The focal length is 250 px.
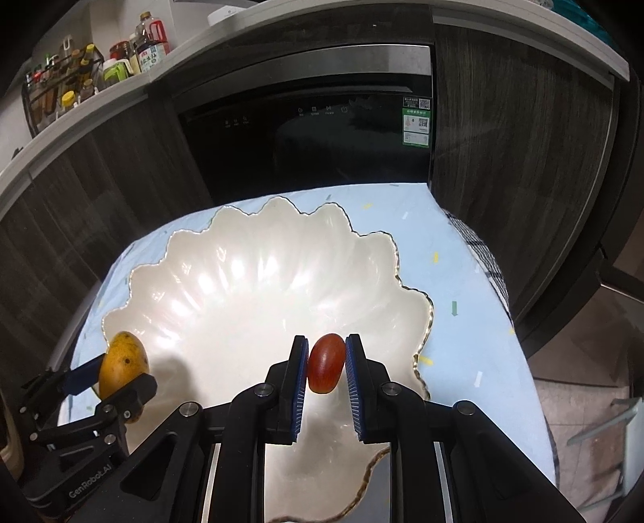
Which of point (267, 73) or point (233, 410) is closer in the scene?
point (233, 410)

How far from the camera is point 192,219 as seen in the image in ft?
1.224

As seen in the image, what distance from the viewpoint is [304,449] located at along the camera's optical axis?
14.2cm

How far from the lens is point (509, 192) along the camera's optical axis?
319 millimetres

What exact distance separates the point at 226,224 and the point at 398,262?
0.180 meters

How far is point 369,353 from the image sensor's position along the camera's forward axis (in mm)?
176

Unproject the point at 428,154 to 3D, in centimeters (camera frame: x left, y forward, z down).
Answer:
(-16.8, 34.7, -20.2)

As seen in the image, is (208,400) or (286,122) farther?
(286,122)

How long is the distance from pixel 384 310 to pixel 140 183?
2.101ft

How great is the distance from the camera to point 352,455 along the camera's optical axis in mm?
114

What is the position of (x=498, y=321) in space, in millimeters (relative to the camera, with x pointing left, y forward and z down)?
(-155, 181, 39)

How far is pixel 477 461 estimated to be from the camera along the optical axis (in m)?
0.041

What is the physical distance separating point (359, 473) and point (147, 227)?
27.12 inches

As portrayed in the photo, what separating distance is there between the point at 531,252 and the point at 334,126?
455mm

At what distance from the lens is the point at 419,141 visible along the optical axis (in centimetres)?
33.6

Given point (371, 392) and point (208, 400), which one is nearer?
point (371, 392)

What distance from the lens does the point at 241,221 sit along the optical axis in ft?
0.806

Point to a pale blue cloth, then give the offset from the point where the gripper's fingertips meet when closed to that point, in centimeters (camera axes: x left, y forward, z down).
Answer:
(463, 282), offset (-13.3, 8.5, -3.2)
